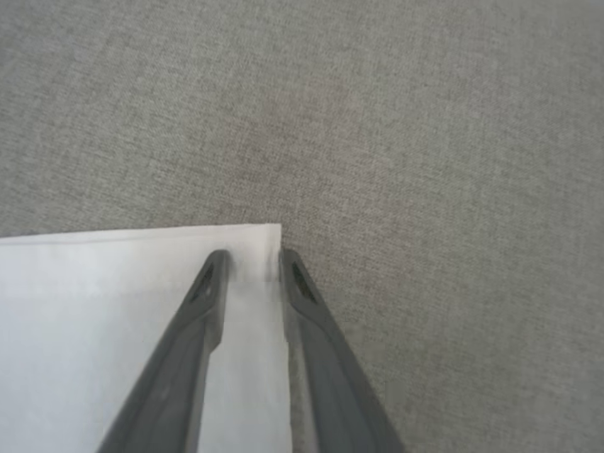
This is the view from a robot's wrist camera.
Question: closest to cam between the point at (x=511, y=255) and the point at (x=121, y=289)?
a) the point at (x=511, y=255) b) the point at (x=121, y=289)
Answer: b) the point at (x=121, y=289)

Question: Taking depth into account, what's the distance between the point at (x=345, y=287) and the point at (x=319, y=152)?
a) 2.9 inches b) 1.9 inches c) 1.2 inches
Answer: b) 1.9 inches

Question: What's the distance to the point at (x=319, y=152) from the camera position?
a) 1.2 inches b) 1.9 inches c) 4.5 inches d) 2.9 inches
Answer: c) 4.5 inches

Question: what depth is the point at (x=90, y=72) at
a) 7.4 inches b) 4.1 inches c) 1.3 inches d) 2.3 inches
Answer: b) 4.1 inches

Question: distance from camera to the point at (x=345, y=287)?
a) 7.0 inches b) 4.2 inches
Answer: b) 4.2 inches

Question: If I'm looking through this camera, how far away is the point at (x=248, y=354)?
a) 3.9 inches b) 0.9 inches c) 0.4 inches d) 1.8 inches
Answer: a) 3.9 inches

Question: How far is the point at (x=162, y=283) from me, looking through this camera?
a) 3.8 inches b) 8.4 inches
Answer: a) 3.8 inches

